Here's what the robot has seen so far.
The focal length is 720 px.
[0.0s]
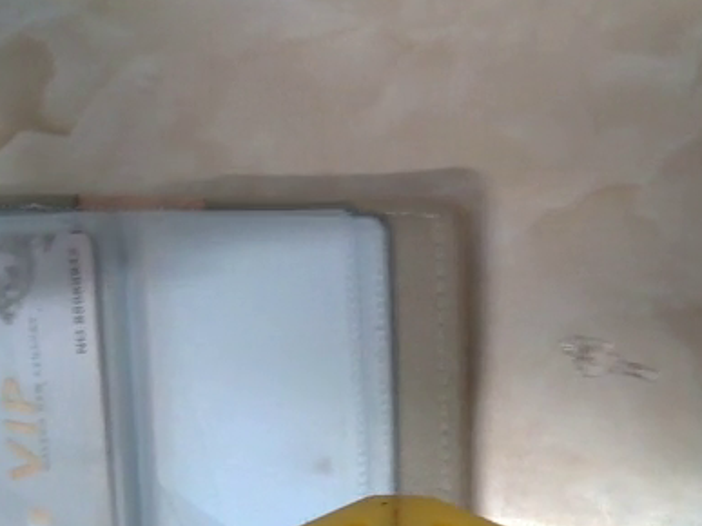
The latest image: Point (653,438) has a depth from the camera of 12.0 centimetres.
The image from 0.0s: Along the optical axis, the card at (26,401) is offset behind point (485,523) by 10.6 centimetres.
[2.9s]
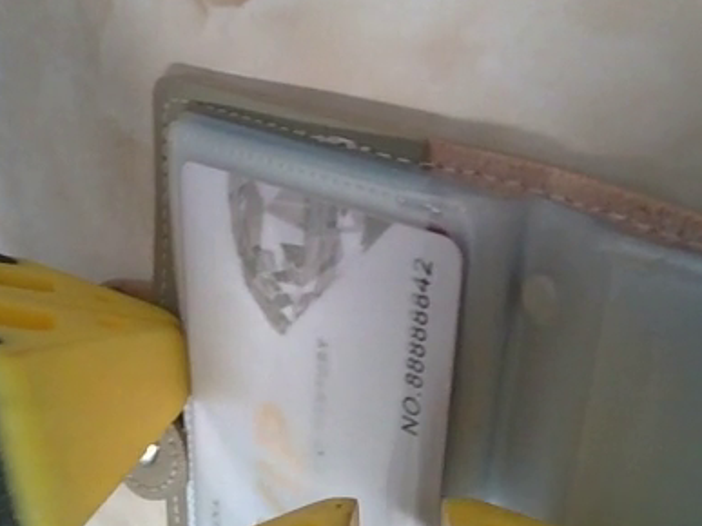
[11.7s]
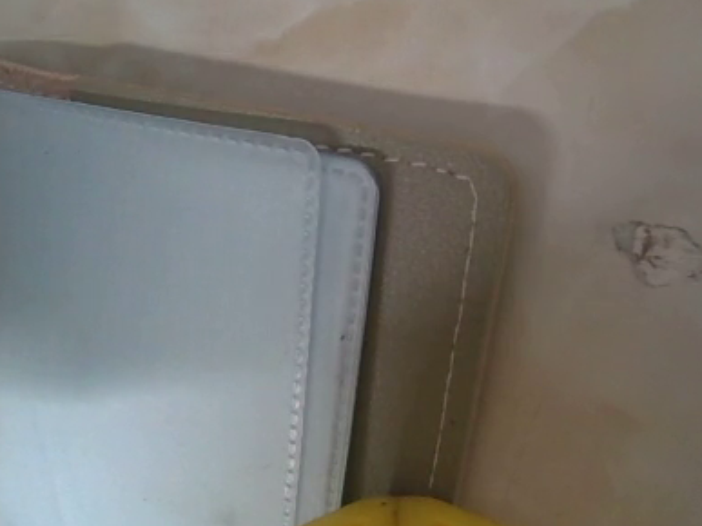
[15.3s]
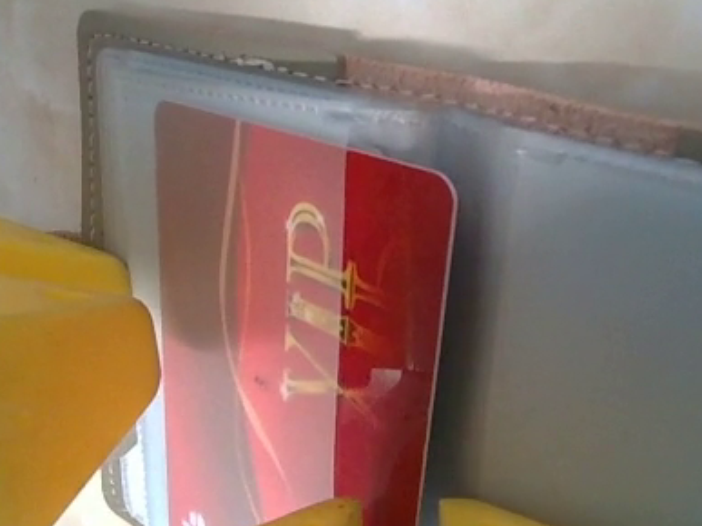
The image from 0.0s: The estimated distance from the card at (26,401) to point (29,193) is 5.3 centimetres.
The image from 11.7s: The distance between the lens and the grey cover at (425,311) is 8.3 centimetres.
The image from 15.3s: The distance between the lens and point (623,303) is 7.0 centimetres.
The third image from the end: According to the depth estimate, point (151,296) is 14.8 centimetres from the camera.
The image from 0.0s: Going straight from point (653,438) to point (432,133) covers 6.8 centimetres.
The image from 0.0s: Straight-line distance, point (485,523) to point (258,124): 10.0 centimetres.
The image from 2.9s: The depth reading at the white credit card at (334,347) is 10.3 centimetres.
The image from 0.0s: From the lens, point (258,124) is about 15.3 centimetres away.
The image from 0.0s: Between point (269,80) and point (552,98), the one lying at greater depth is point (269,80).
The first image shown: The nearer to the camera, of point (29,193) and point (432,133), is point (432,133).
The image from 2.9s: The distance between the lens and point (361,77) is 10.0 centimetres.
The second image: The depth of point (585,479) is 8.5 centimetres.
